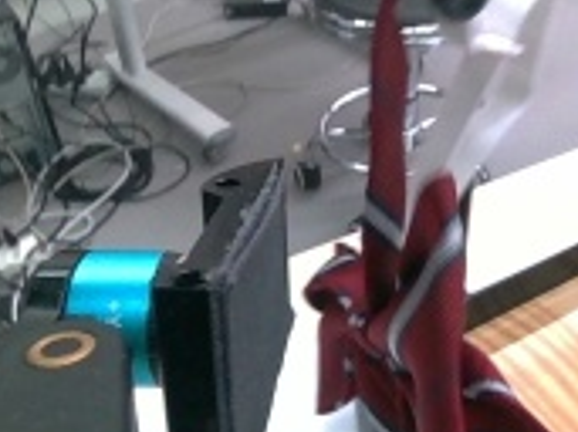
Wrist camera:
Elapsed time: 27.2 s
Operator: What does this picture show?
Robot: A dark red striped piece of fabric hangs over a table beside a black and turquoise gripper, with cables and a chair base on the grey floor behind.
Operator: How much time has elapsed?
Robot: 27.2 seconds
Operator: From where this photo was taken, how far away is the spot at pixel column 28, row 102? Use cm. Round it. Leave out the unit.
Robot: 151
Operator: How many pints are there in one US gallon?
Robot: Eight pints
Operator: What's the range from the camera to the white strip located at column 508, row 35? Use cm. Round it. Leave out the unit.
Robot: 16
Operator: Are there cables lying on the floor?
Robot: Yes, there are.
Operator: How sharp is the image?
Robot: It is rather blurry and low in resolution.
